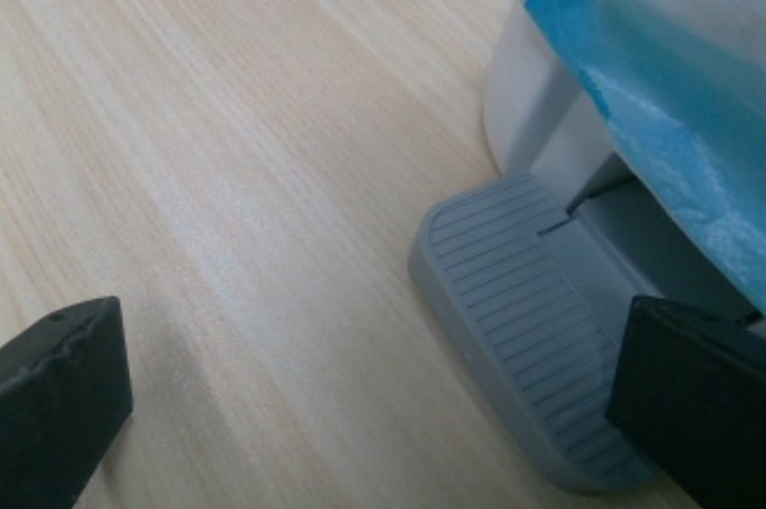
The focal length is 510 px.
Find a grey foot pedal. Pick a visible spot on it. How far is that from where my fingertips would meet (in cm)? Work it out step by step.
Where the fingertips would meet: at (360, 306), depth ≈ 11.2 cm
Grey foot pedal: at (510, 264), depth ≈ 10.7 cm
Ahead = object depth − fingertip depth = 10.7 − 11.2 = -0.5 cm
Right of the fingertips ≈ 3.2 cm
Down from the fingertips ≈ -0.9 cm
Total distance = √(ahead² + right² + down²) = √((-0.5)² + 3.2² + (-0.9)²) = 3.4 cm
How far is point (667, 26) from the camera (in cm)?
7.3
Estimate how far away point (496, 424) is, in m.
0.105
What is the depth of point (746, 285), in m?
0.075
